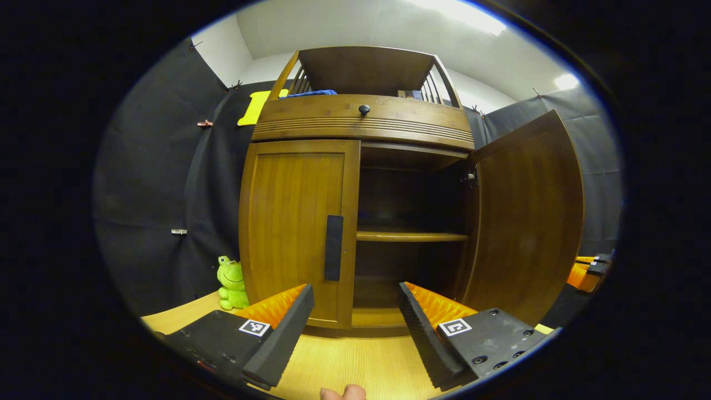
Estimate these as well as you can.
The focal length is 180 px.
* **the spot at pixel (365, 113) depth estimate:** 379 mm
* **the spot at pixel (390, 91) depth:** 773 mm
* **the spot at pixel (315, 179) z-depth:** 386 mm
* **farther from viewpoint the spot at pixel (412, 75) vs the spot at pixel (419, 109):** the spot at pixel (412, 75)
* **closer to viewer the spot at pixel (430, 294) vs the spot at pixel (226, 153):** the spot at pixel (430, 294)
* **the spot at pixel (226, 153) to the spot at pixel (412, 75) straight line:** 1118 mm
